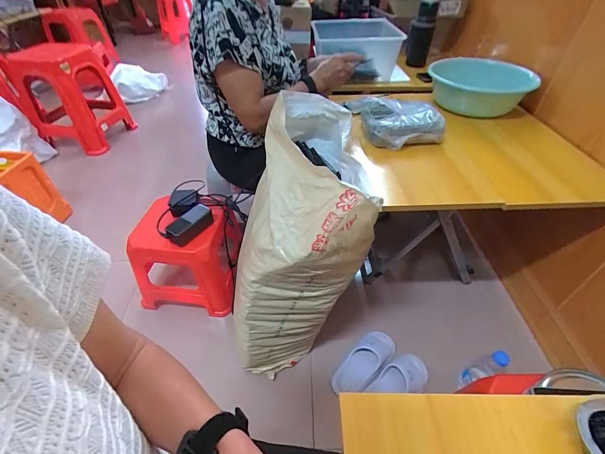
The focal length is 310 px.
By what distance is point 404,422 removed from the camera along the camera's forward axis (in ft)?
1.16

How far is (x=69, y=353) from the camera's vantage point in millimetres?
210

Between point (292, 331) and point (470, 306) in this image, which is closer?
point (292, 331)

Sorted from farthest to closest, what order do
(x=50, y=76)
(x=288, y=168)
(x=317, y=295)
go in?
1. (x=50, y=76)
2. (x=317, y=295)
3. (x=288, y=168)

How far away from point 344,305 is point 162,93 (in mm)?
1658

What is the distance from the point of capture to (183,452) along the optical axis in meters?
0.24

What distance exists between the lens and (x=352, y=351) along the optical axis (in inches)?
35.16

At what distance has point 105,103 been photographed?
1635 mm

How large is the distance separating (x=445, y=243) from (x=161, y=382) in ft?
3.47

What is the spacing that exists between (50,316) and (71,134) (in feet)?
5.47

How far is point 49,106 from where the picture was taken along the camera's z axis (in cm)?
144.2

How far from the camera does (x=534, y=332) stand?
3.225ft

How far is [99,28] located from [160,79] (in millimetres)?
503

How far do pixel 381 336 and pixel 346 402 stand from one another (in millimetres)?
607

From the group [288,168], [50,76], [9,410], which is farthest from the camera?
[50,76]

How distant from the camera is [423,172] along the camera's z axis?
86.7 centimetres

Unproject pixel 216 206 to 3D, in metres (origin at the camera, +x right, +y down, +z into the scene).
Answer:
(-0.264, -0.064, 0.945)

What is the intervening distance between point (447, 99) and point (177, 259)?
3.137ft

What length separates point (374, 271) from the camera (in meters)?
1.09

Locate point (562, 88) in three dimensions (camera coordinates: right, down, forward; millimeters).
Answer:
(757, -402, 900)

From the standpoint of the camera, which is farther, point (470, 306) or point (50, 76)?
point (50, 76)

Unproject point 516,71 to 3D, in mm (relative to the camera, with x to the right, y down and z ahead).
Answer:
(685, -498, 990)
